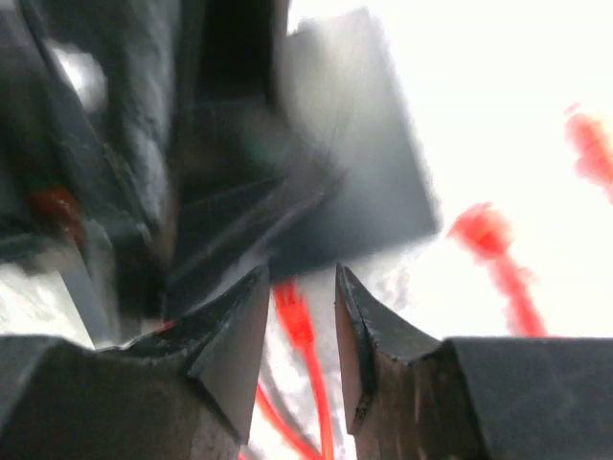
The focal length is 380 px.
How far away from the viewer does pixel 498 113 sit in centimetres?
17.1

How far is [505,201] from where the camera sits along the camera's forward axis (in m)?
0.18

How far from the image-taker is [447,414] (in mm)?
39

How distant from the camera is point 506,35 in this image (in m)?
0.17

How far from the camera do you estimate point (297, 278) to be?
7.21 inches

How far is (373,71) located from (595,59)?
0.327ft

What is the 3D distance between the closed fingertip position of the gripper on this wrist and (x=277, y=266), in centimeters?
3.5

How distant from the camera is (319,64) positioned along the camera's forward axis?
0.552ft

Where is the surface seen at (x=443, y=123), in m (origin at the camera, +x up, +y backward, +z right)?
(0.048, -0.172, 0.060)

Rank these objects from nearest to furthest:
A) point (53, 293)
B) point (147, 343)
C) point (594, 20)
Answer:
point (147, 343), point (594, 20), point (53, 293)

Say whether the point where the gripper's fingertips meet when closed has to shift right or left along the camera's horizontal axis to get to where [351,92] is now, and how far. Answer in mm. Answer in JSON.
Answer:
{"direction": "right", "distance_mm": 22}

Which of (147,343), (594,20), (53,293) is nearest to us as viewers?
(147,343)

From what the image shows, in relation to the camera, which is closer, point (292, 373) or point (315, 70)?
point (315, 70)

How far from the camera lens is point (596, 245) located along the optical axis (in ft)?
0.59

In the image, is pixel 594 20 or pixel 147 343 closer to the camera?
pixel 147 343

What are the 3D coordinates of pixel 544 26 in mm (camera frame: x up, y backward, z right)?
(89, -165, 102)

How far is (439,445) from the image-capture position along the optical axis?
0.138ft

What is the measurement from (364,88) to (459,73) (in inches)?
1.70

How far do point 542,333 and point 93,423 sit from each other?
0.20 meters

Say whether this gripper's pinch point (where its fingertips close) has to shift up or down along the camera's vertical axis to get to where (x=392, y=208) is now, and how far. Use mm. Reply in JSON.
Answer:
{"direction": "up", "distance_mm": 28}

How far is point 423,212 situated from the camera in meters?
0.18

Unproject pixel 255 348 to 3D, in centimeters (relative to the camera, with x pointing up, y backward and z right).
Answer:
(-4.1, -12.8, -2.0)

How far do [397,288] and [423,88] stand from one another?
94 millimetres

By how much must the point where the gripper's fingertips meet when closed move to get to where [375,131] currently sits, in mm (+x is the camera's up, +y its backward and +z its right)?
(63, -24, 34)

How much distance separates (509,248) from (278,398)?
0.14 meters

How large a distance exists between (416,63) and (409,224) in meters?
0.07
